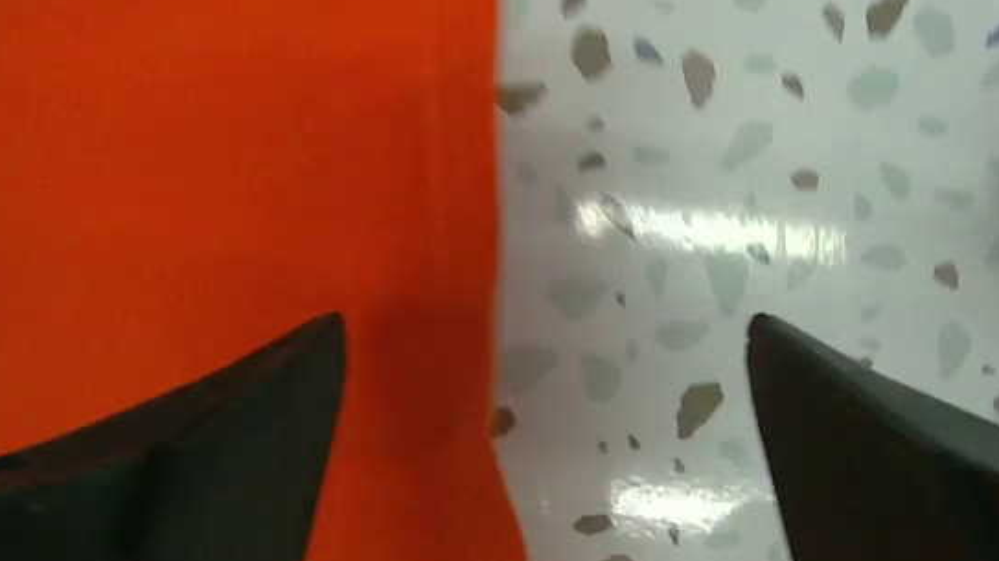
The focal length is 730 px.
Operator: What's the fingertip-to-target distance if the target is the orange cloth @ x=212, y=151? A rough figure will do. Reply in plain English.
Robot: 17 centimetres away.
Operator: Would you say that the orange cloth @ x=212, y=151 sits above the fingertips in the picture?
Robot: Yes.
